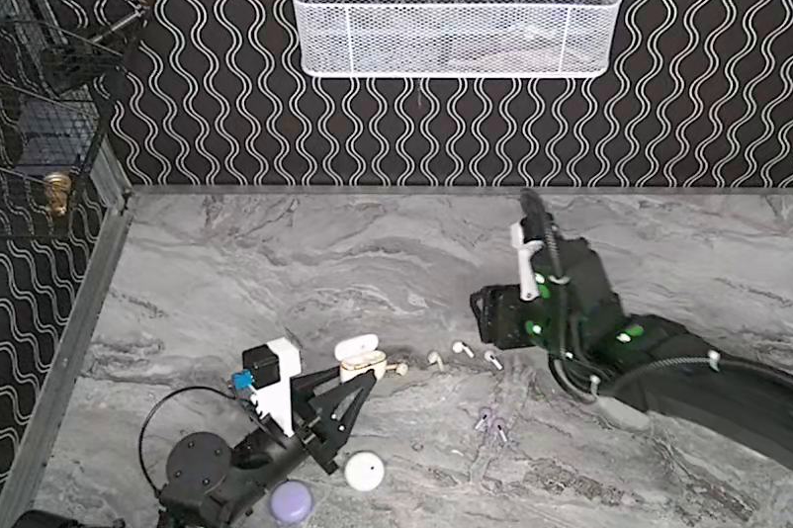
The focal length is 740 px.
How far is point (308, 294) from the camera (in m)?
1.094
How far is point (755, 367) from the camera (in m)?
0.564
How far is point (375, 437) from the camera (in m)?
0.957
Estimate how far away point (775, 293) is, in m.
1.107
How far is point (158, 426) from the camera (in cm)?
96.5
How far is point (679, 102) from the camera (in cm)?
113.1
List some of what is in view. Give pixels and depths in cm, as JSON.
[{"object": "small brass object", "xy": [57, 185], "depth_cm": 82.8}, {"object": "black wire basket", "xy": [9, 126], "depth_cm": 94.8}]
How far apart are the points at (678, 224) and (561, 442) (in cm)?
44.1
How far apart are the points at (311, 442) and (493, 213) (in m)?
0.601
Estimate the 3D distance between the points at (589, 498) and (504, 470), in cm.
10.9
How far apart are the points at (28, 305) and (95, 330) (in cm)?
9.3
